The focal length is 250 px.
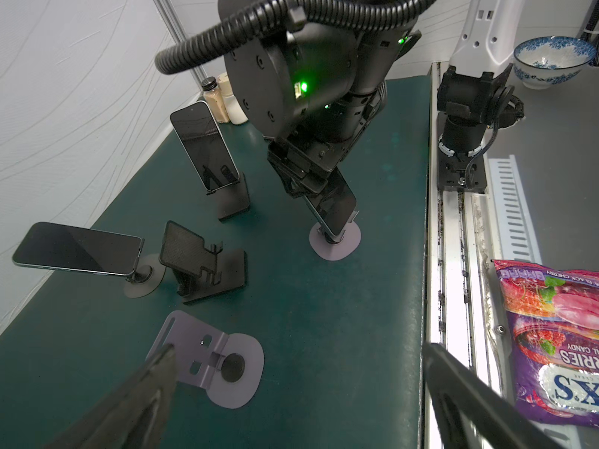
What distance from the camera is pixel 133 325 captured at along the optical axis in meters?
0.426

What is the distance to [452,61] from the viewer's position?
0.337 metres

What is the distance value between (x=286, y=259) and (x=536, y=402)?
0.325 meters

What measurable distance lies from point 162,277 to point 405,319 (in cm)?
41.2

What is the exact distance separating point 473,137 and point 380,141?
0.553ft

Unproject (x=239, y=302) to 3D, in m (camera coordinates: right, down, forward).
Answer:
(-0.095, 0.114, 0.403)

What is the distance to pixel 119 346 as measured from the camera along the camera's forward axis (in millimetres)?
410

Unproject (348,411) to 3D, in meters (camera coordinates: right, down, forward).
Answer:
(0.057, 0.201, 0.297)

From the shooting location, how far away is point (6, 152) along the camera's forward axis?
1.523 ft

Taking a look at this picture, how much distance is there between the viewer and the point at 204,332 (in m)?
0.305

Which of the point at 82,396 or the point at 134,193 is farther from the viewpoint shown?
the point at 134,193

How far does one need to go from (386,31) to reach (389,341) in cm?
31.0

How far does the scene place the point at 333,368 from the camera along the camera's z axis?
0.323 metres

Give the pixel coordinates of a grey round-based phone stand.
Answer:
[333, 245]

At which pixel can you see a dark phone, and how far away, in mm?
(333, 206), 349 mm

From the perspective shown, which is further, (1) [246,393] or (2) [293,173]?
(1) [246,393]

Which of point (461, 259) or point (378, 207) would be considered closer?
point (461, 259)

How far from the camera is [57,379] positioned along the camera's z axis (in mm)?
405

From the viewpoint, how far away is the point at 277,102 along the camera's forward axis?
128mm
